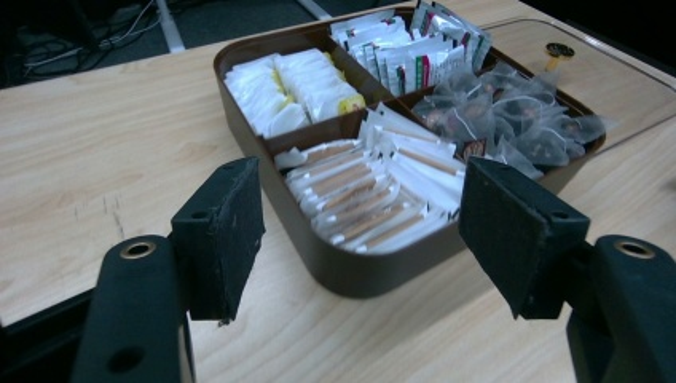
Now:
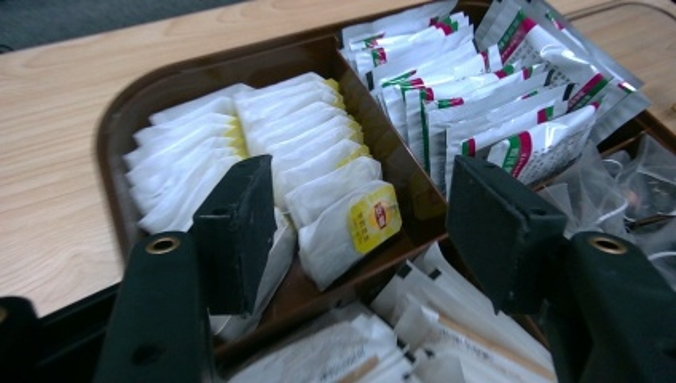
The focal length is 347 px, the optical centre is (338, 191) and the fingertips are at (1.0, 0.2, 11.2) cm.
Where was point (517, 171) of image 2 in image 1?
[426, 78]
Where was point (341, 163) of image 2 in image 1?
[333, 85]
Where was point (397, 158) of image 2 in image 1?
[366, 86]
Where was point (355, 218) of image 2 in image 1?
[342, 108]
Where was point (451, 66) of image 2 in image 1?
[392, 38]
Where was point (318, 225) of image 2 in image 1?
[321, 108]
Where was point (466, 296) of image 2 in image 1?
[396, 119]
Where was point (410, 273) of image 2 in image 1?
[368, 114]
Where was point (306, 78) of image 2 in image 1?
[312, 51]
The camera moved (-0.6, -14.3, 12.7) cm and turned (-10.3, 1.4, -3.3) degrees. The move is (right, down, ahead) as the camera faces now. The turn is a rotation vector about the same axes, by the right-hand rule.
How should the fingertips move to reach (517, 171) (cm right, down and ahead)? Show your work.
Match in image 1: (426, 78)
Lens distortion: small
With the camera's turn undone = (426, 78) rotated by (10.3, -1.4, 3.3) degrees = (432, 11)
Shift in y = 11 - 171 = -160 px
Pixels from centre = 11 - 191 = -180 px
Depth = (focal length * move down - pixels from centre * move ahead) / shift = (347 * (-14.3) - (-180) * 12.7) / (-160) = (-4962.1 - (-2286)) / (-160) = -2676.1 / (-160) = 16.7 cm
Right of the camera = (x - centre x) * depth / focal length = (517 - 338) * 16.7 / 347 = 8.6 cm
Down from the camera = (y - centre y) * depth / focal length = (171 - 191) * 16.7 / 347 = -1.0 cm
From the fingertips = (right, down, depth) - fingertips = (8.6, -1.0, 16.7) - (1.0, 0.2, 11.2) = (7.6, -1.2, 5.5) cm
If I closed now, would that point be between the fingertips? no
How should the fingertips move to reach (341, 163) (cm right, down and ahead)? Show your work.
Match in image 1: (333, 85)
Lens distortion: small
With the camera's turn undone = (333, 85) rotated by (10.3, -1.4, 3.3) degrees = (332, 12)
Shift in y = 12 - 163 = -151 px
Pixels from centre = 12 - 191 = -179 px
Depth = (focal length * move down - pixels from centre * move ahead) / shift = (347 * (-14.3) - (-179) * 12.7) / (-151) = (-4962.1 - (-2273.3)) / (-151) = -2688.8 / (-151) = 17.8 cm
Right of the camera = (x - centre x) * depth / focal length = (341 - 338) * 17.8 / 347 = 0.2 cm
Down from the camera = (y - centre y) * depth / focal length = (163 - 191) * 17.8 / 347 = -1.4 cm
From the fingertips = (right, down, depth) - fingertips = (0.2, -1.4, 17.8) - (1.0, 0.2, 11.2) = (-0.8, -1.6, 6.6) cm
If I closed now, would that point be between the fingertips? no
